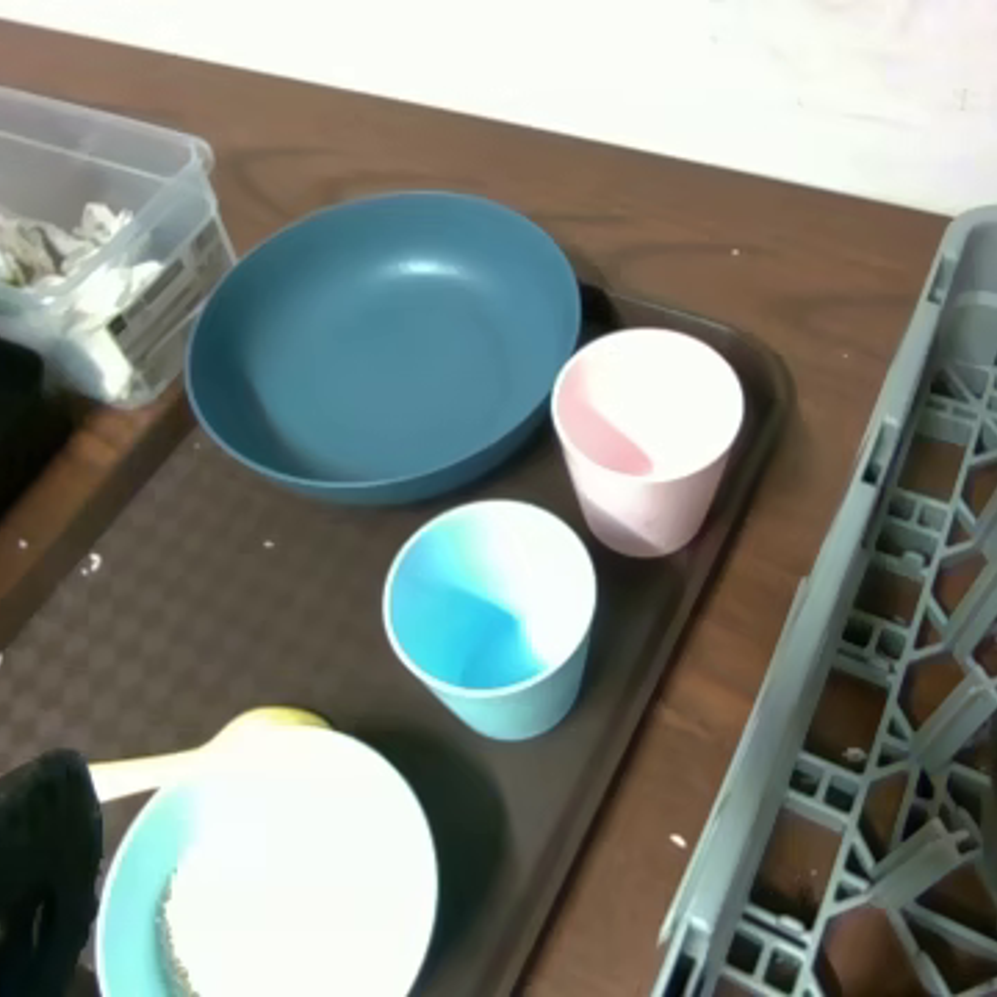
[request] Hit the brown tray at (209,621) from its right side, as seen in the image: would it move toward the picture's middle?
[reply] no
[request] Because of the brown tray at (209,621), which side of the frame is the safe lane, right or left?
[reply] right
